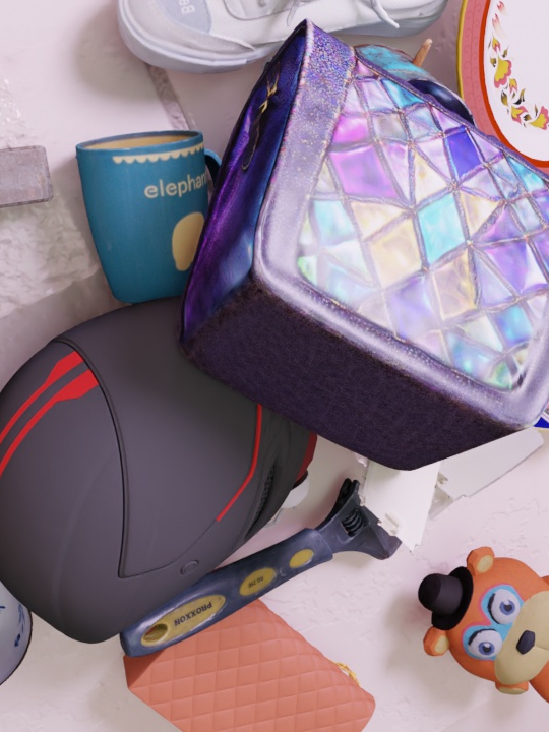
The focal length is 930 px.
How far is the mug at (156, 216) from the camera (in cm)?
62.6
